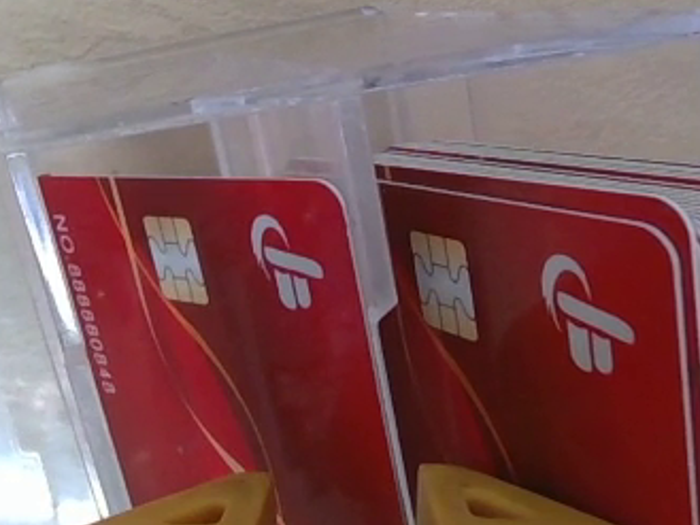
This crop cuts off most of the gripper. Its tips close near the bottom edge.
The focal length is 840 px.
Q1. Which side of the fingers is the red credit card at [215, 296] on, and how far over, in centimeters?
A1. left 1.5

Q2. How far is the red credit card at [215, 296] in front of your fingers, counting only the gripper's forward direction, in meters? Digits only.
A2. 0.013

